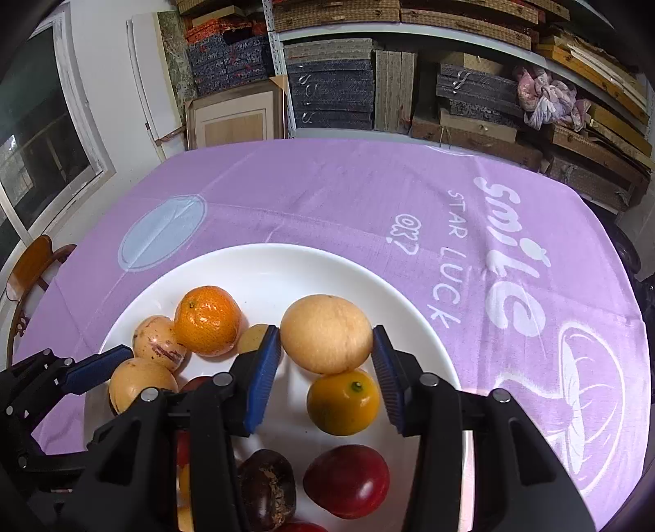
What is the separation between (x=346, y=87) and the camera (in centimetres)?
88.5

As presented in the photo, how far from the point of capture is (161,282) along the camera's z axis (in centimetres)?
17.4

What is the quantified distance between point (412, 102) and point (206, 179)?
937 mm

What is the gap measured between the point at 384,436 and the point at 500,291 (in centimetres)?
15.3

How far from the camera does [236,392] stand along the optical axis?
0.074 meters

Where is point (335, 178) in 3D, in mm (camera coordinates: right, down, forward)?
(13, -120, 316)

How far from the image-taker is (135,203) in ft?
1.225

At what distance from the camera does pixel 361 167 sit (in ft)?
1.080

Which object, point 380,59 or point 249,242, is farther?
point 380,59

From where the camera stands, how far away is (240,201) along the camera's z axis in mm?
303

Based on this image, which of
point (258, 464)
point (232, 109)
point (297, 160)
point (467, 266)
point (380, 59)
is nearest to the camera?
point (258, 464)

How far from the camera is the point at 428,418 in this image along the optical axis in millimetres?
60

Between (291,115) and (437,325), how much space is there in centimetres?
118.5

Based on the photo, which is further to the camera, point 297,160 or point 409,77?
point 409,77

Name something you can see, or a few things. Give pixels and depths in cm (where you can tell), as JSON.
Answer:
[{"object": "small yellow-orange fruit", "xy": [342, 400], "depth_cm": 10.4}, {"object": "wooden chair", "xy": [28, 278]}, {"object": "plate", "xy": [265, 266], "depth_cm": 18.1}, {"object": "pale round fruit", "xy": [326, 333], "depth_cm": 10.4}]

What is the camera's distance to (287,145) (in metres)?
0.419

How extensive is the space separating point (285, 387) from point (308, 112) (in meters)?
1.210

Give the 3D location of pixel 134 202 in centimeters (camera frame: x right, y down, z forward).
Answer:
(-37.7, -13.3, 37.9)
